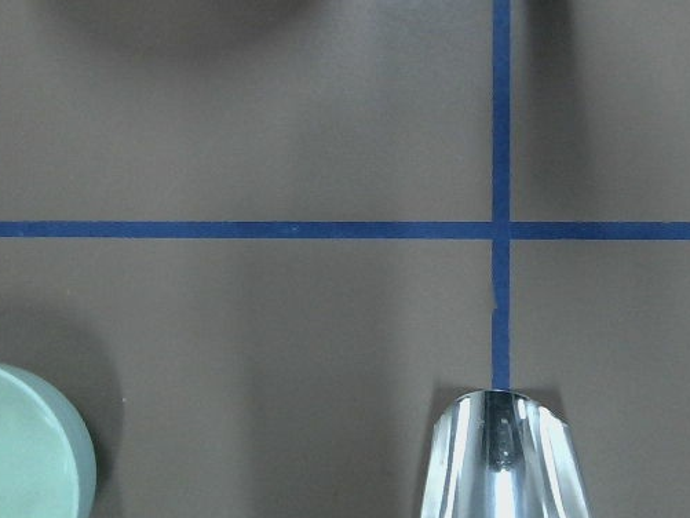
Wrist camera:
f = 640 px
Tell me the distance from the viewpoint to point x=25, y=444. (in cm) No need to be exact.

I'd say 39cm.

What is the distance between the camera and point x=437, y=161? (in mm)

Its depth is about 362mm.

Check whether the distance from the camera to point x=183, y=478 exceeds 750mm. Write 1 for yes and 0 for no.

0

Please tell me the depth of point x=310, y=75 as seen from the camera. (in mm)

That's 373mm.

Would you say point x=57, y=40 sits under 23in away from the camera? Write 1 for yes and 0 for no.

1

